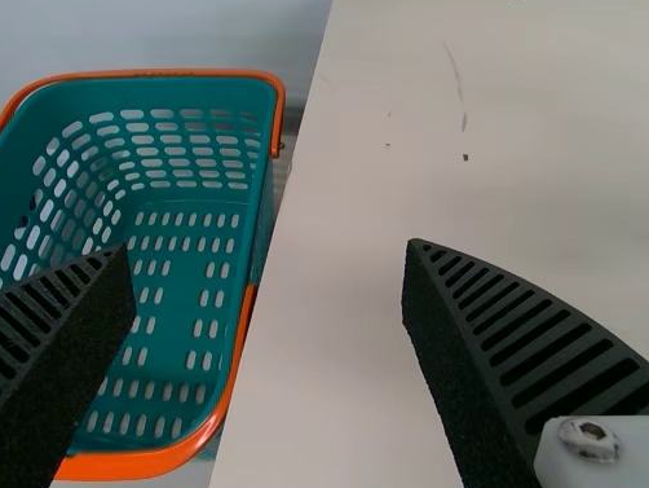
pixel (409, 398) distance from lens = 29 cm
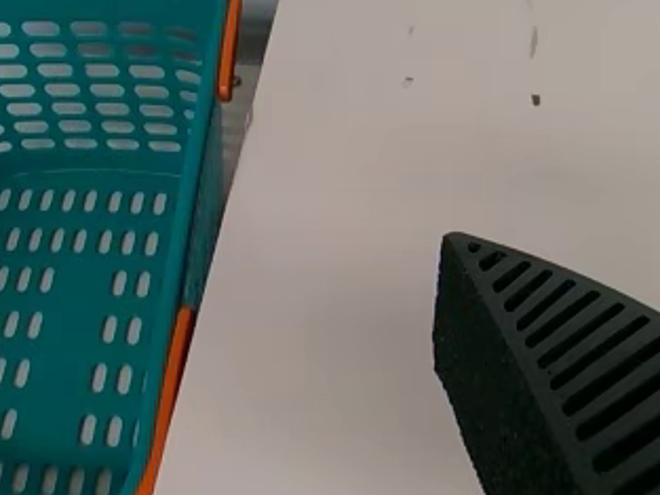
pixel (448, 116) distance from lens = 38 cm
